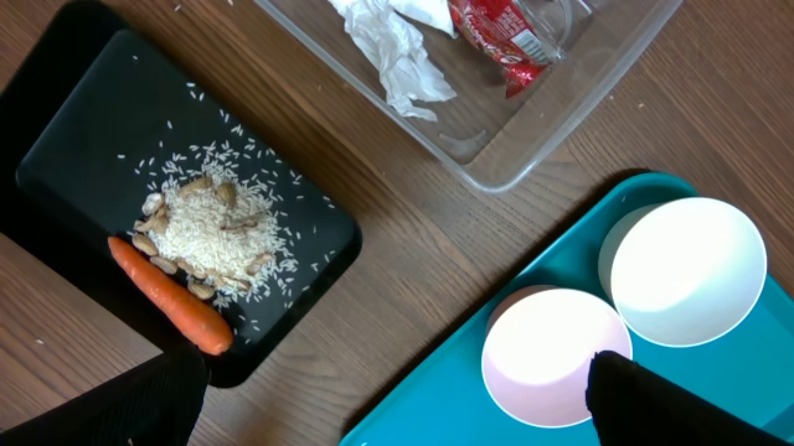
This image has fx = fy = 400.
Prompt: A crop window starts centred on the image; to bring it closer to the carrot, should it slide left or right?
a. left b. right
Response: a.

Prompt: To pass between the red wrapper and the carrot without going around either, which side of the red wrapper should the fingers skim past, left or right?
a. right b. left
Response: b.

